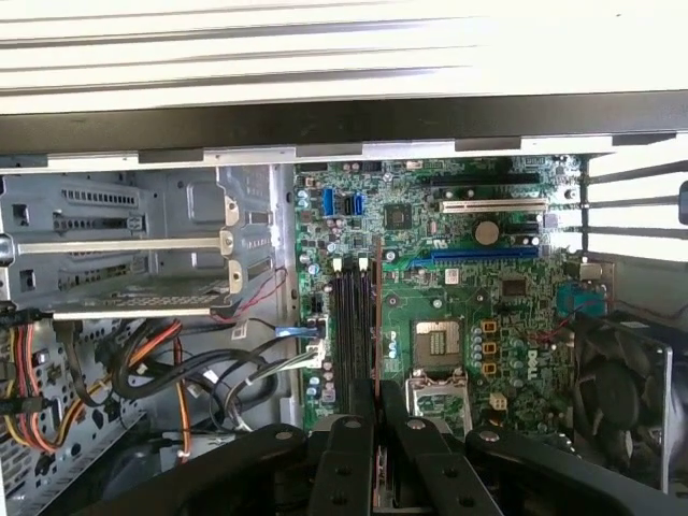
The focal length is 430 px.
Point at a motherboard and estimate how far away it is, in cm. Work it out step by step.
Position in the image: (469, 255)
Opposite edges: (301, 300), (556, 295)
Apparent span = √((556 − 301)² + (300 − 295)²) = 255 px
True span ≈ 22.1 cm
Depth = focal length × true span ÷ apparent span = 430 × 22.1 ÷ 255 = 37.3 cm
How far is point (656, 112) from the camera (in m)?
0.198
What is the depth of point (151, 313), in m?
0.233
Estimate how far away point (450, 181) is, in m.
0.350
